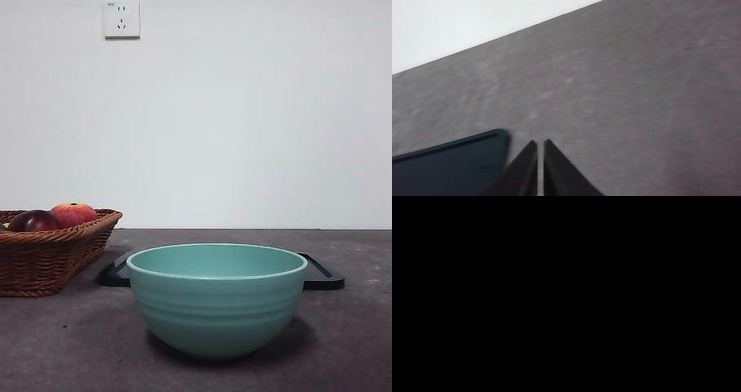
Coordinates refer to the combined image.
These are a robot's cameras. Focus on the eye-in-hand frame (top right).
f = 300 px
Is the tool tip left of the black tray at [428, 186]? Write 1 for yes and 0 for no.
0
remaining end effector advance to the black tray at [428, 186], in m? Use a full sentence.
The gripper's remaining advance to be level with the black tray at [428, 186] is 0.232m.
